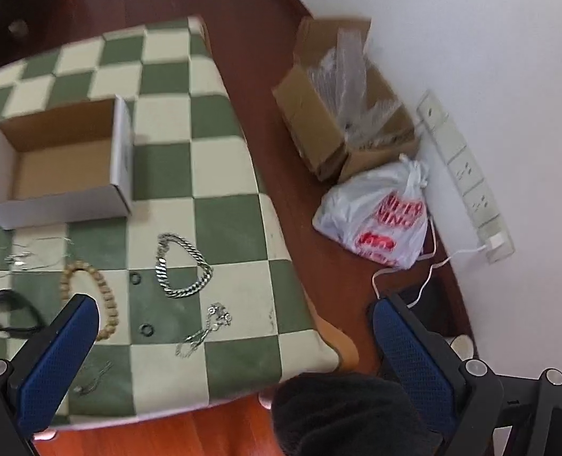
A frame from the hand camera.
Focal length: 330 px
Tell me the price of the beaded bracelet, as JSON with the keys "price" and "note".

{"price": null, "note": "The photo can't show what the bracelet cost."}

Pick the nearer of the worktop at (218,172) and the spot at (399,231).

The worktop at (218,172).

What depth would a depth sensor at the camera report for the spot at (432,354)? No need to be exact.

8 centimetres.

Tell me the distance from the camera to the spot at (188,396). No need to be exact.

26 centimetres.

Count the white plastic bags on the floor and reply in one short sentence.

There is one white plastic bag on the floor.

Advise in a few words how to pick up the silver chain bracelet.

Pinch one side gently and lift slowly.

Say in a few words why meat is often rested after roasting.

To keep it juicy.

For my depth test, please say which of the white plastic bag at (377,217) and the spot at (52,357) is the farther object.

The white plastic bag at (377,217).

